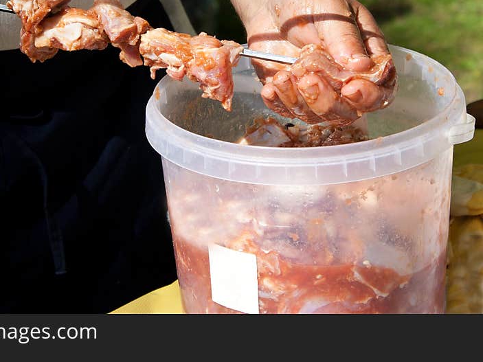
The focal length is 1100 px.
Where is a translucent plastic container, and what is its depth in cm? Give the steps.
Position in the image: (310, 200)
Edges: (170, 209), (448, 195)
Size in the image = sqrt((448 - 170)**2 + (209 - 195)**2) = 278 px
Real size ~ 23.9 cm
Distance from the camera = focal length * real size / size in the image = 1100 * 23.9 / 278 = 94.6 cm
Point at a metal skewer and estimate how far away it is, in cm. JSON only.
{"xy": [7, 9], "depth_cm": 101.9}
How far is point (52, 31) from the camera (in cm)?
103.9
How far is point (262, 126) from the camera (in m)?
1.099
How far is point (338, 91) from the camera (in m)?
0.954
